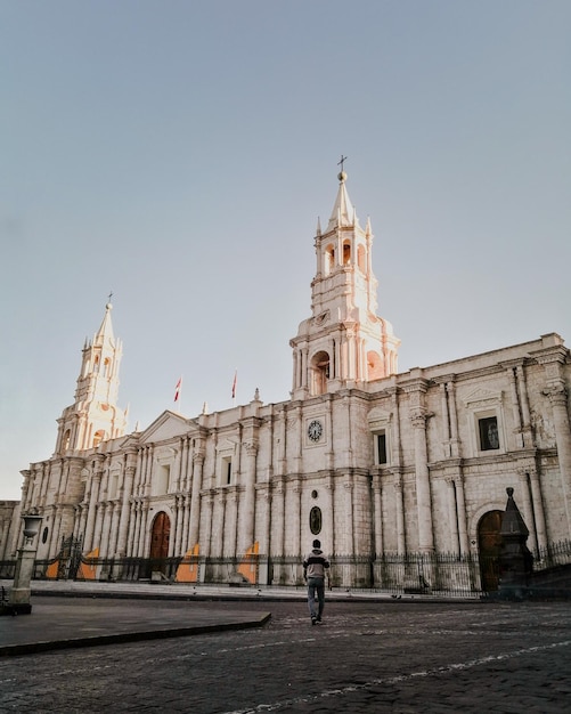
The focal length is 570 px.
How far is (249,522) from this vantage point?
1308 inches

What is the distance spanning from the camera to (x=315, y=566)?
1089 cm

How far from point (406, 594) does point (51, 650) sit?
17886 mm

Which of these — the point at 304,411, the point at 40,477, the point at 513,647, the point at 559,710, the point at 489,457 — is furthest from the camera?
the point at 40,477

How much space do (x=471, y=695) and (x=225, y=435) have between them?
33.8 meters

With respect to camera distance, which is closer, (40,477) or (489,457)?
(489,457)

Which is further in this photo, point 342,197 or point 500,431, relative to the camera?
point 342,197

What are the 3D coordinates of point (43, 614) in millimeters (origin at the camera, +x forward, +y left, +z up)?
(10773, 4593, -4886)

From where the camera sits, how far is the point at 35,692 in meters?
4.55

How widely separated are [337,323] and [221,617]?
23852 millimetres

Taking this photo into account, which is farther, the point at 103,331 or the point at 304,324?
the point at 103,331

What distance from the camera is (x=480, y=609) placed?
549 inches

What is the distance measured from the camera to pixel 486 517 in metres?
25.2

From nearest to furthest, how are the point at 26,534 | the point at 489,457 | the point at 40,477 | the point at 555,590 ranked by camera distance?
the point at 26,534, the point at 555,590, the point at 489,457, the point at 40,477

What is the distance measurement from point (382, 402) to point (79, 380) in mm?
33757

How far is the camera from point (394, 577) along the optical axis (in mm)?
27016

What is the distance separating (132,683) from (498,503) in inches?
903

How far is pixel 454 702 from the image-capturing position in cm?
404

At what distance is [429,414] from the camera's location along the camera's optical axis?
28109mm

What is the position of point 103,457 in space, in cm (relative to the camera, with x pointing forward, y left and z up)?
(4634, 1491, -825)

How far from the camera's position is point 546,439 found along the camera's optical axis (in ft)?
78.4

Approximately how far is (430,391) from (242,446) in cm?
1309

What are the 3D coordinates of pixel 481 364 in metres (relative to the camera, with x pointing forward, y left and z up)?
(27.12, -9.38, -0.35)
